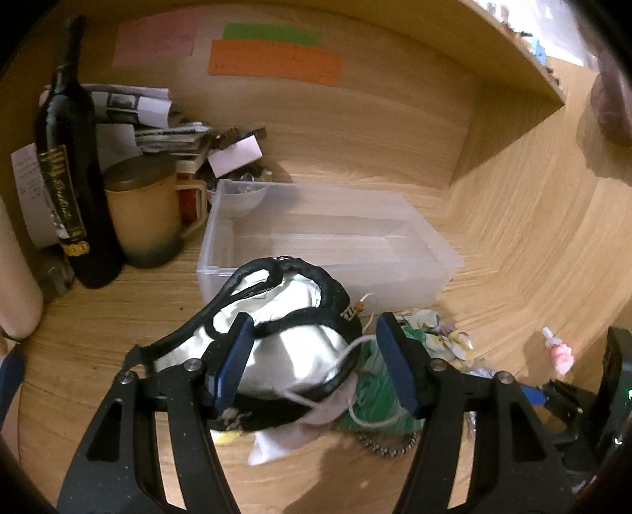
<question>How far does the surface at column 206, row 146 lie from the point of view of this shot? (Unit: centimetres)</question>
<answer>27.5 cm.</answer>
<question>distance between the lidded mug seen at column 142, row 214 and the surface at column 352, row 265? (Unit: centimetres)</question>
<answer>20.7 cm.</answer>
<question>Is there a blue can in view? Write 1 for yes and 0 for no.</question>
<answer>0</answer>
<question>what is distance of the surface at column 209, row 67 to the camera
(Unit: centimetres)</question>
<answer>26.0 cm.</answer>
